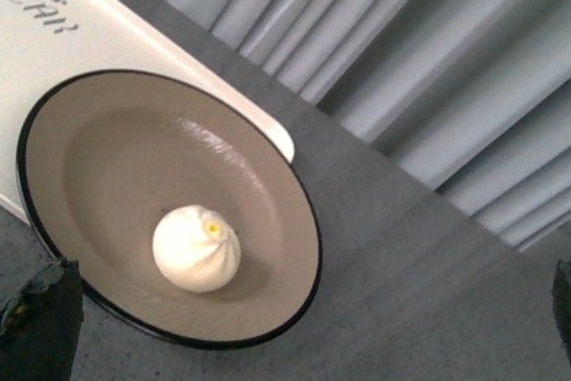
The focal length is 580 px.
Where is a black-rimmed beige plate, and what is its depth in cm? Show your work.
Position in the image: (121, 147)
Endpoints: (58, 84), (282, 331)
Apparent size = √((282 - 58)² + (331 - 84)²) = 333 px
True size ≈ 21.8 cm
Depth = focal length · true size / apparent size = 580 · 21.8 / 333 = 38.0 cm
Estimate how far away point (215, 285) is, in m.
0.358
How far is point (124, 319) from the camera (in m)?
0.298
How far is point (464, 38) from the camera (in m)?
0.582
